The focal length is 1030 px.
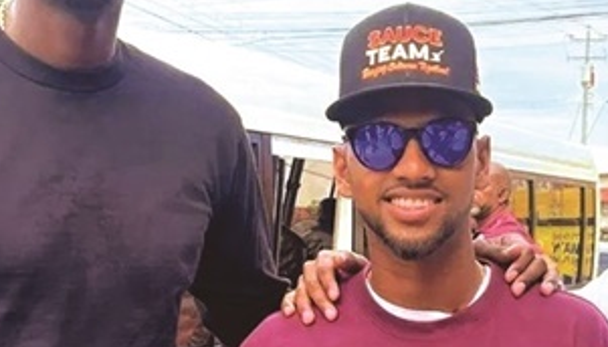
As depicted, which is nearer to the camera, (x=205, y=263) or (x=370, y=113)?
(x=370, y=113)

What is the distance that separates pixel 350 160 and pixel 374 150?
0.22 ft

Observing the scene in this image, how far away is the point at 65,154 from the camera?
1.91 meters

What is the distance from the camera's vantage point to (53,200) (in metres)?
1.88

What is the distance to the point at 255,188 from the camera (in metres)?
2.33

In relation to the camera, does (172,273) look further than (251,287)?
No

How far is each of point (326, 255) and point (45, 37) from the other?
0.69 m

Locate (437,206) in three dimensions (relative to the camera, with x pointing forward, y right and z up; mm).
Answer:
(1903, 248, -62)

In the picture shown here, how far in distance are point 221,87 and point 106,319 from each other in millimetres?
3684

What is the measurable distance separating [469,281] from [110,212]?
68 centimetres

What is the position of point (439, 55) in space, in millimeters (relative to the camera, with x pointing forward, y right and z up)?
(1915, 255, 222)

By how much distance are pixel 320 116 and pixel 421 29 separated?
168 inches

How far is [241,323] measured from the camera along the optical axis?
2.48 m

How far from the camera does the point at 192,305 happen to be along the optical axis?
351 cm

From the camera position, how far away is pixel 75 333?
1.89 m

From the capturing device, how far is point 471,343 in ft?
6.01

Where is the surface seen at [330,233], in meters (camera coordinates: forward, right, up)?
(6.40, 0.17, -0.37)

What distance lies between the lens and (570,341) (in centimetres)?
181

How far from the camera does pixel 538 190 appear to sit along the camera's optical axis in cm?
1042

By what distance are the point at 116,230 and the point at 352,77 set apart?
528mm
